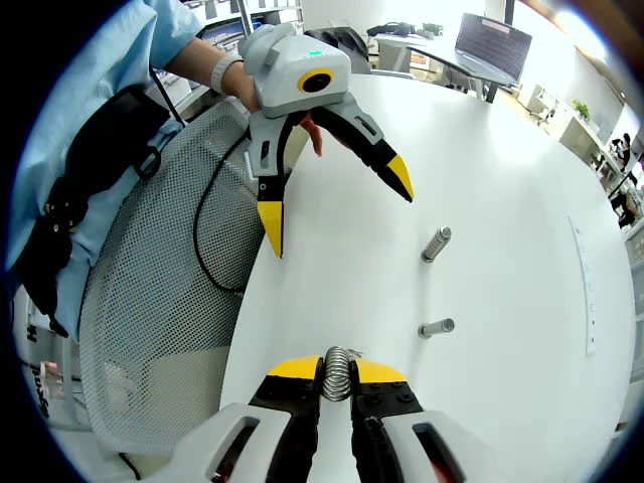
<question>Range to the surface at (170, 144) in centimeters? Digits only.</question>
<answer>16.6</answer>
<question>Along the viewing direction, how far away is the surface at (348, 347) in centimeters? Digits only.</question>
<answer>20.0</answer>
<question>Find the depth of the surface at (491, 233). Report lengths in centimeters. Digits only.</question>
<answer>23.6</answer>
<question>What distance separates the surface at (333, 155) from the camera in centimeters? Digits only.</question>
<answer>31.0</answer>
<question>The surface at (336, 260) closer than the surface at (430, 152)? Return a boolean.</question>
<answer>true</answer>
